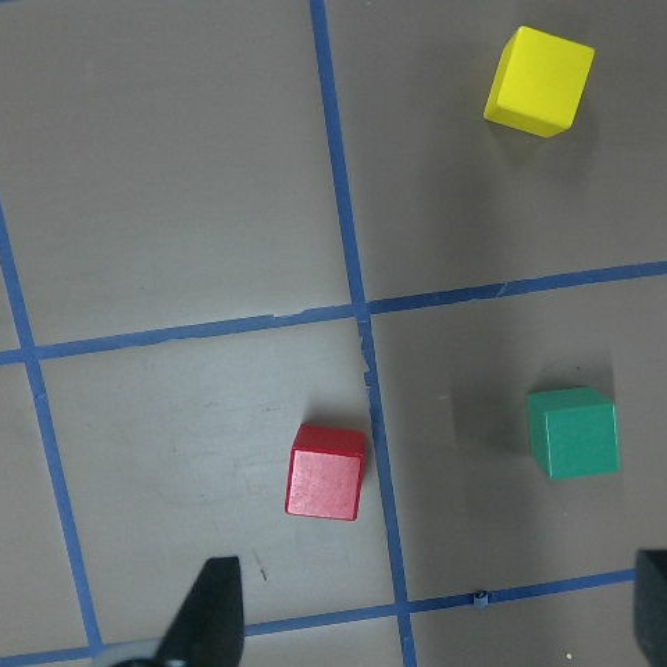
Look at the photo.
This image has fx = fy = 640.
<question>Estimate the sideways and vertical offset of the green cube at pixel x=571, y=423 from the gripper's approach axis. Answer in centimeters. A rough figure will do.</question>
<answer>To line the gripper up with the green cube at pixel x=571, y=423 in its own frame, it should move 11 cm right and 3 cm down.</answer>
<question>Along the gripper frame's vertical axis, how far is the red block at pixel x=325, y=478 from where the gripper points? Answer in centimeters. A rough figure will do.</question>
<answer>In the gripper's own frame, the vertical correction needed to align with the red block at pixel x=325, y=478 is 7 cm down.</answer>
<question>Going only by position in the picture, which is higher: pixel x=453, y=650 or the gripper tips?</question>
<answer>In the picture, the gripper tips appear higher than pixel x=453, y=650.</answer>
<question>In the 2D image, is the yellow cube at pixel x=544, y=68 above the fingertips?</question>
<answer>Yes.</answer>
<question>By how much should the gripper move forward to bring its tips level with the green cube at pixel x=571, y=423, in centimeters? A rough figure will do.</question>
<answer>About 27 cm along the axis.</answer>
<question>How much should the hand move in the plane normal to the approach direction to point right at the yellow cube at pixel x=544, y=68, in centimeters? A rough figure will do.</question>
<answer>The sideways and vertical offset from the gripper's axis to the yellow cube at pixel x=544, y=68 is 8 cm right and 19 cm up.</answer>
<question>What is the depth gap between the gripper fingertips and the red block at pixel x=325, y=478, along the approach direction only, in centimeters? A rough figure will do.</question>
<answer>The red block at pixel x=325, y=478 is 26 cm ahead.</answer>
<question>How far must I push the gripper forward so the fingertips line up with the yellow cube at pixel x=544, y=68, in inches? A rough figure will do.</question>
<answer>10 in from the fingertips.</answer>
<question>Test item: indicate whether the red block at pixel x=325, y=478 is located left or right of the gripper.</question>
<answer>Left, judging by the image.</answer>
